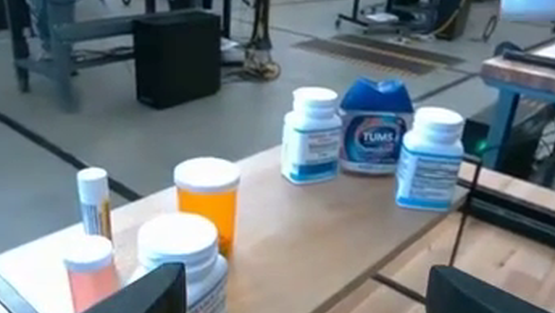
Length of the straight line joining the shelf at pixel (x=283, y=254) and the surface at (x=320, y=287)?
Answer:
0.05 metres
Which is farther out, the surface at (x=396, y=50) or the shelf at pixel (x=283, y=254)?
Answer:
the surface at (x=396, y=50)
Depth of the surface at (x=320, y=287) from the viewer?
Answer:
0.35 metres
what is distance of the surface at (x=241, y=33) to the camera
Answer:
5.25 metres
The surface at (x=228, y=179) nearer to the lens than the surface at (x=418, y=39)? Answer yes or no.
Answer:
yes
How far does the surface at (x=417, y=23) lie from the point of view of this shot?
Answer:
5.62 metres
is the surface at (x=7, y=147) closer than 1 metre to the camera
Answer yes or no.
Answer:
no
